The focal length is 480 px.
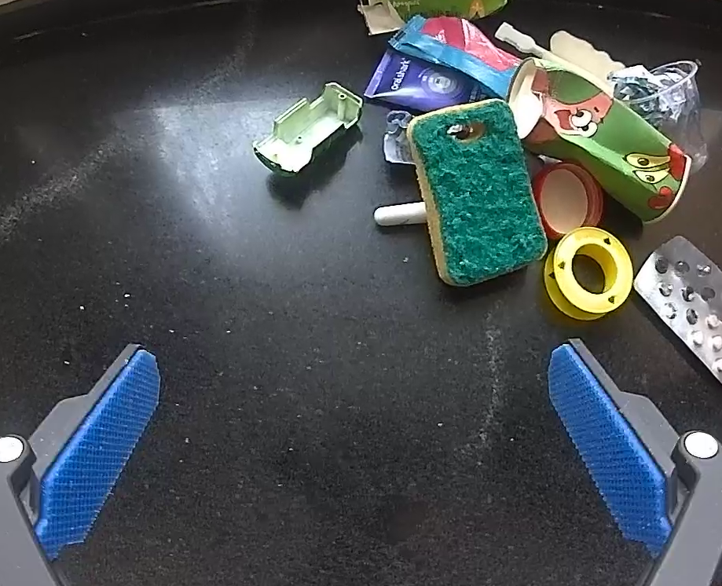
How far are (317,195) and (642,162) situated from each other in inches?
8.45

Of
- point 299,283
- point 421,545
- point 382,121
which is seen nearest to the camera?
point 421,545

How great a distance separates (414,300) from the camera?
11.18 inches

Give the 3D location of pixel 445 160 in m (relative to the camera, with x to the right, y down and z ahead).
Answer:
(0.046, -0.071, 0.254)

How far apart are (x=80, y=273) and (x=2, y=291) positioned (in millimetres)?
73

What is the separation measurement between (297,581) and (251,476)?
0.222 feet

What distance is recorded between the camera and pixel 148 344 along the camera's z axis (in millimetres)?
274

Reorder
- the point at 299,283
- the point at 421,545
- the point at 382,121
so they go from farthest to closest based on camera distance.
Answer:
the point at 382,121, the point at 299,283, the point at 421,545

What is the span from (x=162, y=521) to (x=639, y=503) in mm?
255

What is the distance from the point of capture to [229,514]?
246 mm

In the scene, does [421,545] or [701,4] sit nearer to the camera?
[421,545]

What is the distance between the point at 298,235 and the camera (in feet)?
0.972

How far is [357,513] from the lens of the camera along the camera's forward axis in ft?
0.813

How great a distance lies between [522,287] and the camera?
28.6 centimetres

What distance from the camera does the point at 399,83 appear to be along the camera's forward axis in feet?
1.062

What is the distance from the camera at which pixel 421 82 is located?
32.1 centimetres

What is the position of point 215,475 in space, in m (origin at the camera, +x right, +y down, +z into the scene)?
(-0.080, 0.106, 0.252)

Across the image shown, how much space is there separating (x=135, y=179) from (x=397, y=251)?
19.0 centimetres

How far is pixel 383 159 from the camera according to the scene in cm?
31.3

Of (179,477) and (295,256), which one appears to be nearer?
(179,477)

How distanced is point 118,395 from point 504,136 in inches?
9.29

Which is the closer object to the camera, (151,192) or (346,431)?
(346,431)

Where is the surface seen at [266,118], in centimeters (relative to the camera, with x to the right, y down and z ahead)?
(-6.8, -12.4, 32.3)
